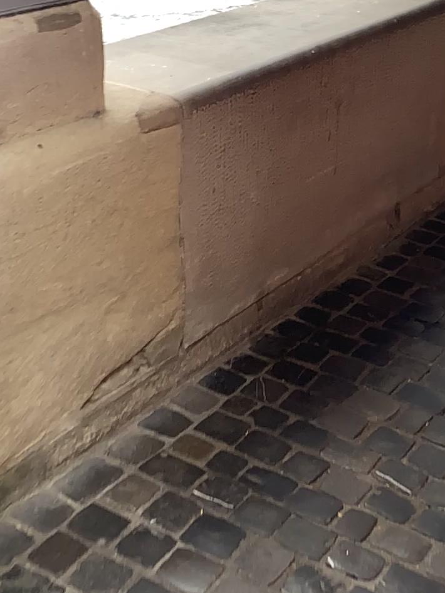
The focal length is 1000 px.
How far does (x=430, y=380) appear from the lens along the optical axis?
2.36m

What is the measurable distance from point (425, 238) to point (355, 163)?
46 centimetres

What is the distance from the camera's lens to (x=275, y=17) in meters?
2.63

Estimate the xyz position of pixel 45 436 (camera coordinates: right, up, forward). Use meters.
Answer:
(-0.35, -0.28, 2.06)

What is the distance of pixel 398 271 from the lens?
2.87 meters

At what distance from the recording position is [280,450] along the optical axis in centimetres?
213

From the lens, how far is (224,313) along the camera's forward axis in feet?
8.01

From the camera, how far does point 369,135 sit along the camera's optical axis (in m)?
2.75

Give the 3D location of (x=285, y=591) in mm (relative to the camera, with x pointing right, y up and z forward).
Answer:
(109, -503, 1776)

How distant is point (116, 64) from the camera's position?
2211mm

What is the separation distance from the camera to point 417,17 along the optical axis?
2.77 meters

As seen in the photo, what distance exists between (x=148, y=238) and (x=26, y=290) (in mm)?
340

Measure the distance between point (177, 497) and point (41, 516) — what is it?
26 centimetres

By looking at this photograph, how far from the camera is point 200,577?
1.81 metres

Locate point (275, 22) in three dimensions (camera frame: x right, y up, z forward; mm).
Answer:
(140, 724, 2593)
